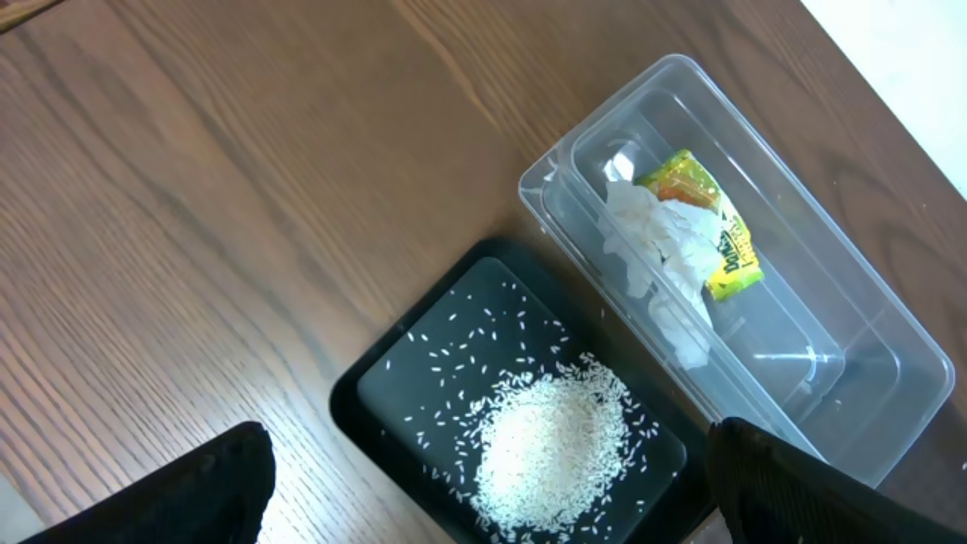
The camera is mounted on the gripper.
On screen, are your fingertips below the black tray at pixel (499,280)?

Yes

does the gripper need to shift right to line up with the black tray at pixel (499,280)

Yes

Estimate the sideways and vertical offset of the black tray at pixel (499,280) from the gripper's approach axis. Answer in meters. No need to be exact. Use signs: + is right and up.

0.01, -0.11

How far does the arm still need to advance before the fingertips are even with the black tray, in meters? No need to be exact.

0.30

